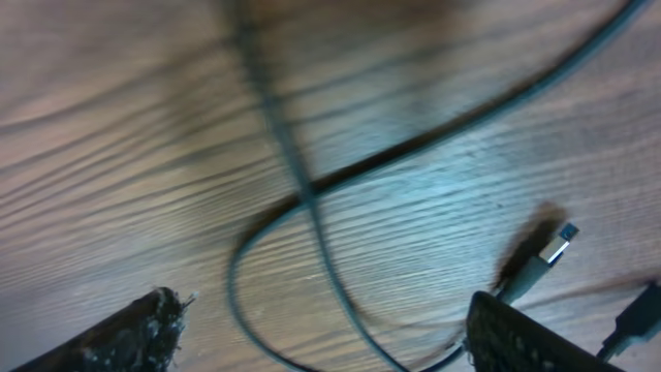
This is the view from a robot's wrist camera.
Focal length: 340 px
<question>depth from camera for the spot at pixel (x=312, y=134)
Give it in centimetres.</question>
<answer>roughly 12.1 cm</answer>
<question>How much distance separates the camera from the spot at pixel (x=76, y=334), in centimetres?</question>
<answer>roughly 22.5 cm</answer>
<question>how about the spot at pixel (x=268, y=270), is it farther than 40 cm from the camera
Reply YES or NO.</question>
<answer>NO</answer>
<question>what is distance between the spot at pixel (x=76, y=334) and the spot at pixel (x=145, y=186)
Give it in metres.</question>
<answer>roughly 0.160 m</answer>
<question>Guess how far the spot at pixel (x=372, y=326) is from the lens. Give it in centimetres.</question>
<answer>roughly 18.8 cm</answer>
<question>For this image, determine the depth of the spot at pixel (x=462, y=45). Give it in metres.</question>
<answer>roughly 0.099 m</answer>
